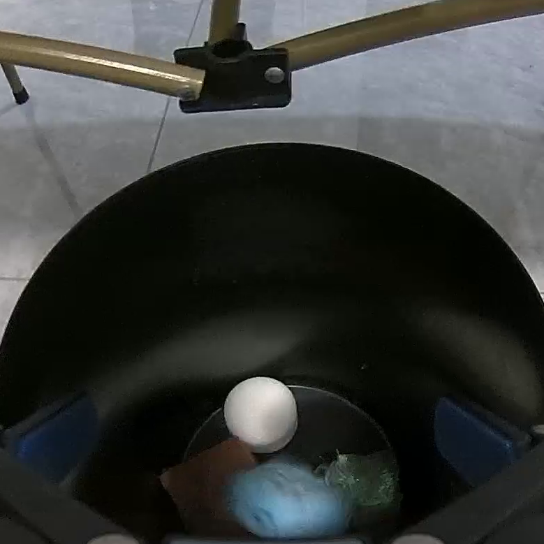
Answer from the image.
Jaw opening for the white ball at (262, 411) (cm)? Looks like 6.1 cm.
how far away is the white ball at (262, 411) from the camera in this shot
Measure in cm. Its depth is about 41.0 cm.
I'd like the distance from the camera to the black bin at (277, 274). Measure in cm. The depth is 31.1 cm.
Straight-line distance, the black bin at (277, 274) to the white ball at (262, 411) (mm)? roughly 149 mm
